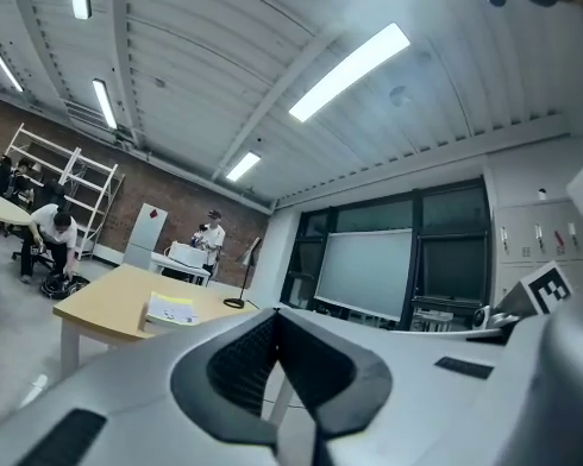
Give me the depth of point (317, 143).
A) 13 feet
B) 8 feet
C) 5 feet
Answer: B)
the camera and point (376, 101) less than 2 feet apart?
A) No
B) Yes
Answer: A)
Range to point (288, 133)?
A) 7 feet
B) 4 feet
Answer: A)
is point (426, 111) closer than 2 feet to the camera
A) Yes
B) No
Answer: B)
